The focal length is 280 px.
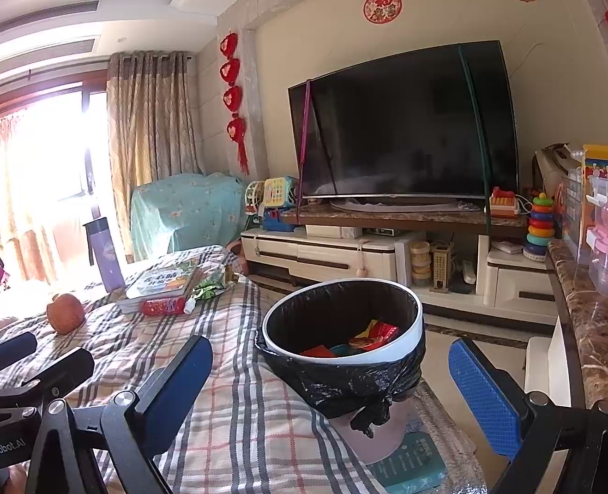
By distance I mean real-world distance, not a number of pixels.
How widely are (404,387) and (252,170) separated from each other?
2.079m

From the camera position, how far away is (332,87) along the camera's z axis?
1.360 metres

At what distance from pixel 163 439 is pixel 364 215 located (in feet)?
4.211

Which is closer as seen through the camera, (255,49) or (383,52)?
(383,52)

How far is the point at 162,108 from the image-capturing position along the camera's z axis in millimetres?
2346

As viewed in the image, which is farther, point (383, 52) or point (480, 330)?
point (383, 52)

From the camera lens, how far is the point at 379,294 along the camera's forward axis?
41.7 centimetres

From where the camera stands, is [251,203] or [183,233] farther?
[251,203]

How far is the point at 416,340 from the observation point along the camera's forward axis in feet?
0.934

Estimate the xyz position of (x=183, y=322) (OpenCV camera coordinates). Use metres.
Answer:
(-0.199, 0.120, 0.426)

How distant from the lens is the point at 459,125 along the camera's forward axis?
0.981 meters

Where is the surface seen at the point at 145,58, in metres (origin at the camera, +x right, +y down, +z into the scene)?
(-1.621, -1.861, 2.037)

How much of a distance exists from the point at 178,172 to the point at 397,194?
222.0 centimetres

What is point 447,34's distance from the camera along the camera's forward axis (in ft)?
3.299

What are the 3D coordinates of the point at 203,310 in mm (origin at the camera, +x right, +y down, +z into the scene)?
(-173, 107, 457)

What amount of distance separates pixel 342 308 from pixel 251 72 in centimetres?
216.3

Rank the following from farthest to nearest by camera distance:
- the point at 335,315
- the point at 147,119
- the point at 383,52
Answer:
the point at 147,119 → the point at 383,52 → the point at 335,315

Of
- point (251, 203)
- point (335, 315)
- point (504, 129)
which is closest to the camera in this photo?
point (335, 315)

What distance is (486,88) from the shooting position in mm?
841

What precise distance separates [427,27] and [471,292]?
136.4cm

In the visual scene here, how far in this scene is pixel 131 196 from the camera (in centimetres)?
223.3

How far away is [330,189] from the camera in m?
1.622

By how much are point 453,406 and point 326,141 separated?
140.9cm
